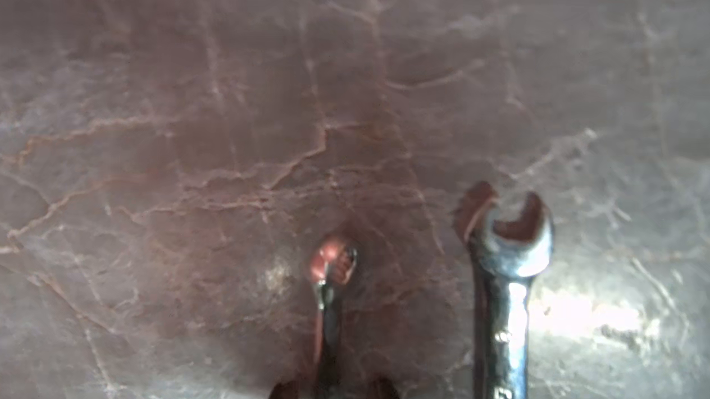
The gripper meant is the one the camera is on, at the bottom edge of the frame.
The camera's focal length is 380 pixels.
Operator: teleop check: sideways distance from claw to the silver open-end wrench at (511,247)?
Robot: right 38 millimeters
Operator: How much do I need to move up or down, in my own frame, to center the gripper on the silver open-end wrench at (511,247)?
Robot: up 41 millimeters
